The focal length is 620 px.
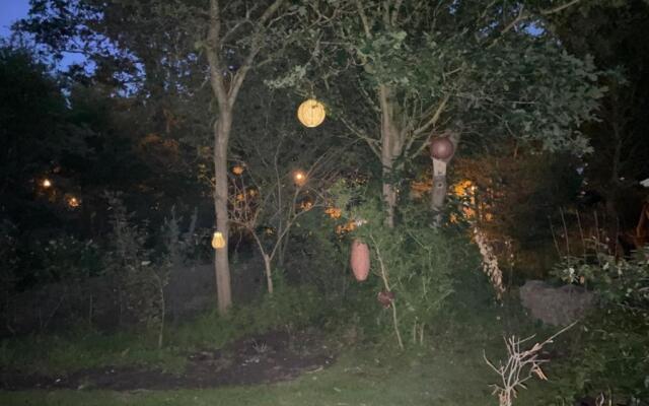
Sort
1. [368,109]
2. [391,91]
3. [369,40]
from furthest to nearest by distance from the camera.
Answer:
1. [368,109]
2. [391,91]
3. [369,40]

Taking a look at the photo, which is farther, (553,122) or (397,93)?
(397,93)

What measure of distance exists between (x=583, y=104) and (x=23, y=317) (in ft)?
26.2

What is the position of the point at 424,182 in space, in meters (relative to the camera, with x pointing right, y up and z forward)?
(1.93, 0.40, 11.95)

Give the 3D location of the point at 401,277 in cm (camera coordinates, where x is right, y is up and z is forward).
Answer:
(90, -88, 732)

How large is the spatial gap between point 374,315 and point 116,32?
10.1m

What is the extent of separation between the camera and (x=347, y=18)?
8.05m

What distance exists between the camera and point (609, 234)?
37.1ft

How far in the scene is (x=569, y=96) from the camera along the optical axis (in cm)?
720

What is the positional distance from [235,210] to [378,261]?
157 inches

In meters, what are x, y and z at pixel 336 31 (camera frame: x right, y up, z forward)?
(0.16, 2.28, 8.26)

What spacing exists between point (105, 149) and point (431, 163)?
35.8ft

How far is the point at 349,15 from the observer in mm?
8234

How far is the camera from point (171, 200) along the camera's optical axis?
1906 cm

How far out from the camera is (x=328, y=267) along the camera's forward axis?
9.96 m

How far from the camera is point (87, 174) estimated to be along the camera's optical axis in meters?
18.1

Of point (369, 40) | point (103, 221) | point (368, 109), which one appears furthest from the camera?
point (103, 221)

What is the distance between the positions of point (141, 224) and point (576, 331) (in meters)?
12.4

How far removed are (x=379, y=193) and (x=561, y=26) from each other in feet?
16.5

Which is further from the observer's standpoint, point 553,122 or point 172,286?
point 172,286

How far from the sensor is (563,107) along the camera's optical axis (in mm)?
7332

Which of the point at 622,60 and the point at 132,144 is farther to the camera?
the point at 132,144

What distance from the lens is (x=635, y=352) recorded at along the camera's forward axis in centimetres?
381
